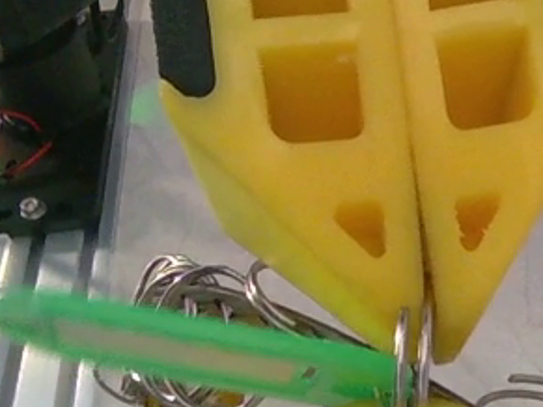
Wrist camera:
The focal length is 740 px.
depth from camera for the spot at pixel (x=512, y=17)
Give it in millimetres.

76

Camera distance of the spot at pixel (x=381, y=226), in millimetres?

78

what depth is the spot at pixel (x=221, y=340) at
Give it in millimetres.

95

